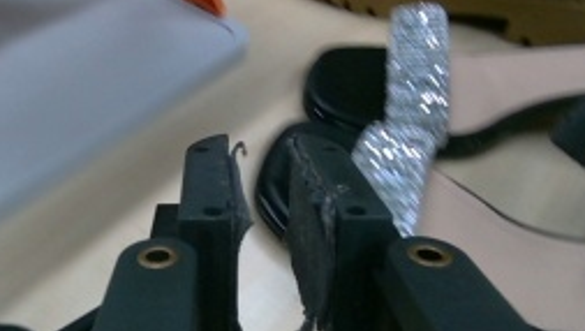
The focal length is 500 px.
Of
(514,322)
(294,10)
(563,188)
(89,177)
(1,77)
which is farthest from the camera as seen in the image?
(294,10)

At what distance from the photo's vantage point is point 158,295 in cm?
6.2

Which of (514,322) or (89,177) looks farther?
(89,177)

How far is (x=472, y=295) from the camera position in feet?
0.220

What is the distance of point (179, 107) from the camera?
0.927ft

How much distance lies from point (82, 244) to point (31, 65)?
0.126 meters

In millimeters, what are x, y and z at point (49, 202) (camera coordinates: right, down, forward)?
(-114, 18, 223)

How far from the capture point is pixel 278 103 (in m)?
0.300

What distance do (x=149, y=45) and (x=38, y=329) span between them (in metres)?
0.181

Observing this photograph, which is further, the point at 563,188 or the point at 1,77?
the point at 563,188

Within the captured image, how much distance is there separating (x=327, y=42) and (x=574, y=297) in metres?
0.212

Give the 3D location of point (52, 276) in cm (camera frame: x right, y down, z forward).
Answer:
(-10.0, 4.7, 20.0)

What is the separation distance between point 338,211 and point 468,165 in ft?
0.756

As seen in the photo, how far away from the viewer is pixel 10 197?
0.690 ft

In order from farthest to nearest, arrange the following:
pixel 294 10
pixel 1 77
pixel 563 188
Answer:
pixel 294 10
pixel 563 188
pixel 1 77

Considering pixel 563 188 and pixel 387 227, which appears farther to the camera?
pixel 563 188

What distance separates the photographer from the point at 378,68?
1.007ft

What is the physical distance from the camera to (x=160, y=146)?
26.0 centimetres

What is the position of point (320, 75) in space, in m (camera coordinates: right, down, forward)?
(0.015, -0.053, 0.296)

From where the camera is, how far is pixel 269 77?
1.032 feet

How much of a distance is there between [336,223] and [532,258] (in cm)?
17.7

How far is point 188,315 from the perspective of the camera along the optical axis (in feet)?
0.194

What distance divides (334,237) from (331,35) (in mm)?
299
